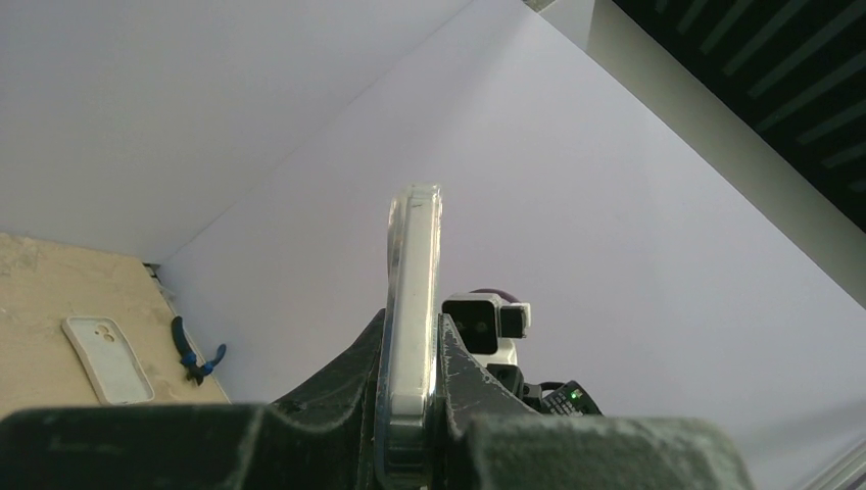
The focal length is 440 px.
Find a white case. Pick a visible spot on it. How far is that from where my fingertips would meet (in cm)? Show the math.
Where the fingertips would meet: at (415, 321), depth: about 14.8 cm
White case: at (106, 354), depth: about 61.4 cm
Forward = object depth - fingertip depth = 61.4 - 14.8 = 46.6 cm
Right of the fingertips: about -46.3 cm
Down from the fingertips: about 12.5 cm
Distance = sqrt(forward^2 + right^2 + down^2) = sqrt(46.6^2 + (-46.3)^2 + 12.5^2) = 66.9 cm
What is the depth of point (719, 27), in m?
2.272
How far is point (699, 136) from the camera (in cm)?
247.5
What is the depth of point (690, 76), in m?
2.543
